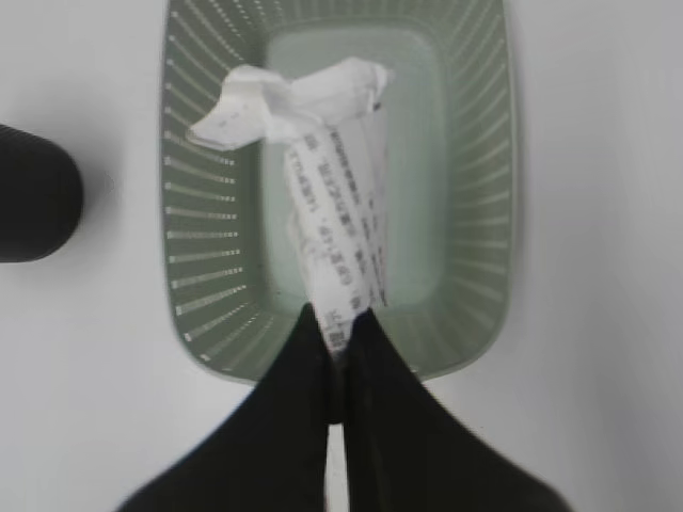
(1) Please verify whether the lens is less than 7 cm from pixel (328, 385). Reply YES or NO.
Solution: NO.
(2) Any idea how far pixel (328, 385) is from pixel (491, 65)? Measure in centimetres. Tell me briefly.
Solution: Straight-line distance, pixel (328, 385) to pixel (491, 65): 19.3 cm.
(3) How much depth separates pixel (266, 389) from pixel (208, 342)? Measure in centimetres. Answer in a sentence.
Solution: The depth of pixel (208, 342) exceeds that of pixel (266, 389) by 15.2 cm.
(4) Determine whether pixel (556, 68) is positioned at a distance of less than 70 cm from the camera. Reply YES or NO.
Solution: YES.
(5) Pixel (588, 162) is how far from the camera? Measure in centimetres. Answer in a sentence.
Solution: The estimated depth of pixel (588, 162) from the camera is 29.7 cm.
